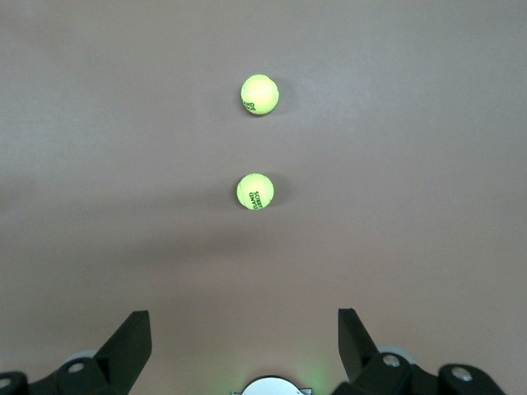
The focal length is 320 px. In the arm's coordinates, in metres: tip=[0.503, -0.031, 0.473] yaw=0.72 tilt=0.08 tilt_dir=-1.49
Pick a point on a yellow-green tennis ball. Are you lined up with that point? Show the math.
Yellow-green tennis ball: pixel (255, 192)
Spot straight below the gripper: (268, 189)
Error right in the image: about -0.023 m
Error up in the image: about -0.005 m
Image right, in the arm's axes = (cos(yaw), sin(yaw)) = (cos(0.72), sin(0.72)) = (0.752, 0.659)
Image up, in the arm's axes = (-sin(yaw), cos(yaw)) = (-0.659, 0.752)
Move = error right * image right + error up * image up = -0.023 * (0.752, 0.659) + (-0.005) * (-0.659, 0.752) = (-0.014, -0.019) m
Target = tip + move = (0.503, -0.031) + (-0.014, -0.019) = (0.489, -0.050) m
Length of the move = sqrt((-0.014)^2 + (-0.019)^2) = 0.024 m
Lined up (within 0.02 m)? 0.024 >= 0.02, so no
